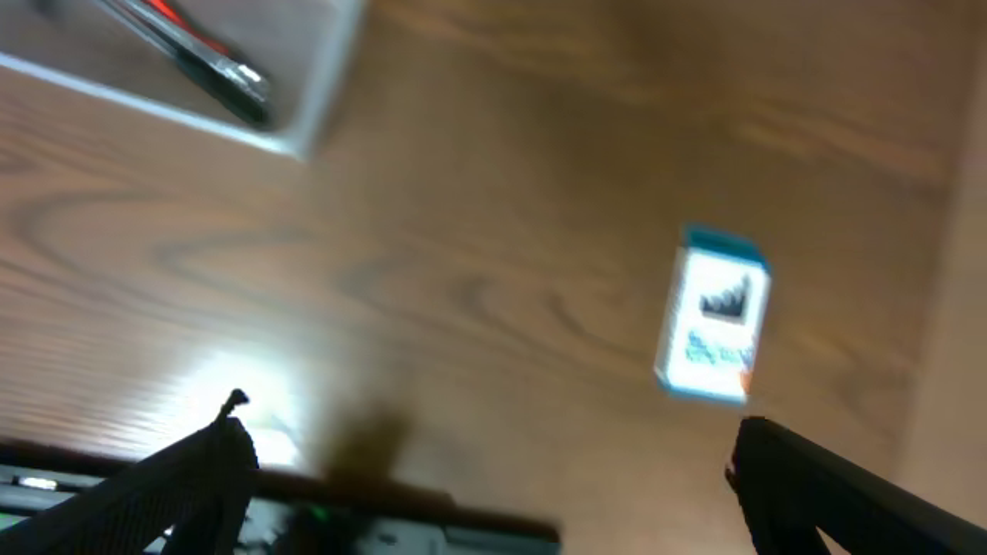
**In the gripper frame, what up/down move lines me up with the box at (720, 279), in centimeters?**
down 11.6

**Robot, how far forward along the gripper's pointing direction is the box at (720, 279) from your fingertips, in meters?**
0.330

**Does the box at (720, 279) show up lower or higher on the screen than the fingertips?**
higher

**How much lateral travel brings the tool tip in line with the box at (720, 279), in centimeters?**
right 20.3

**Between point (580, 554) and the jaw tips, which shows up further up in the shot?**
the jaw tips

